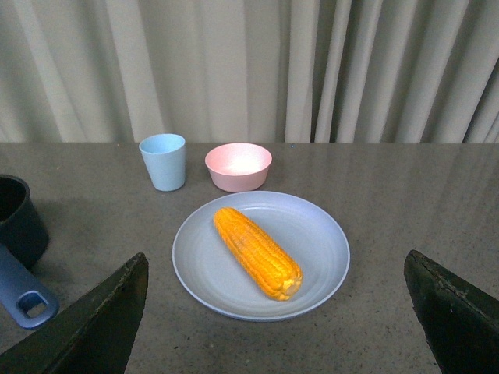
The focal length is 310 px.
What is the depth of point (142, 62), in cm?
62.5
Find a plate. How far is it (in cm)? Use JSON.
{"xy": [307, 233], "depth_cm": 45.2}
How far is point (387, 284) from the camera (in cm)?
38.4
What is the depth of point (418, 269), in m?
0.092
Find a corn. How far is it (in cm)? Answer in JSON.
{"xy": [266, 261], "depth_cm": 35.4}
